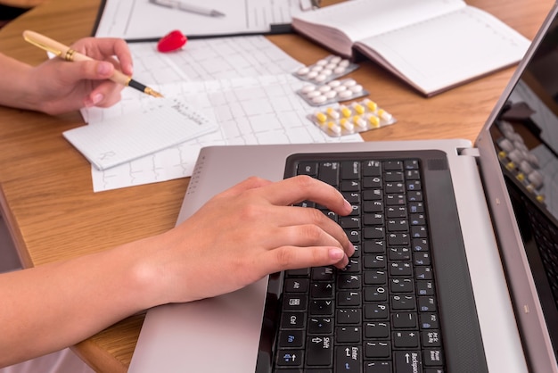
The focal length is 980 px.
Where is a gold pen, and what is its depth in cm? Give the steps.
Location: (82, 57)
Endpoints: (23, 32), (160, 96)
Span in the image = sqrt((160 - 23)^2 + (96 - 32)^2) = 151 px
Actual span: about 13.9 cm
Depth = focal length * actual span / span in the image = 980 * 13.9 / 151 = 90.2 cm
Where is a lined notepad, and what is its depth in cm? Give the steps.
Location: (138, 133)
Endpoints: (76, 147), (217, 124)
Span in the image = sqrt((217 - 76)^2 + (147 - 124)^2) = 143 px
Actual span: about 12.4 cm
Depth = focal length * actual span / span in the image = 980 * 12.4 / 143 = 85.0 cm
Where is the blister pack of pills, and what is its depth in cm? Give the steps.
Location: (351, 118)
Endpoints: (310, 120), (391, 115)
Span in the image = sqrt((391 - 310)^2 + (120 - 115)^2) = 81 px
Actual span: about 7.1 cm
Depth = focal length * actual span / span in the image = 980 * 7.1 / 81 = 85.9 cm
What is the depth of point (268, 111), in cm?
88.0
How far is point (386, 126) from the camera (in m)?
0.854
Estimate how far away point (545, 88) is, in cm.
71.8
